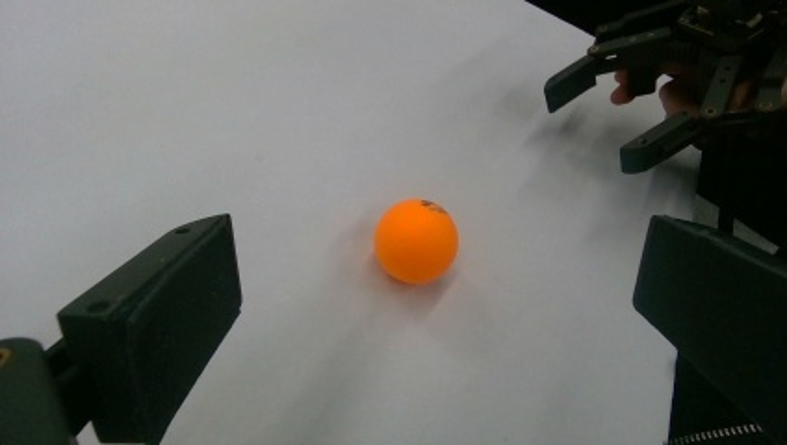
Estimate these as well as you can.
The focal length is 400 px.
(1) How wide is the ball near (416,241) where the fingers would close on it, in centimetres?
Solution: about 3.8 cm
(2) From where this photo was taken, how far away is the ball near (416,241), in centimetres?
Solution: about 17.7 cm
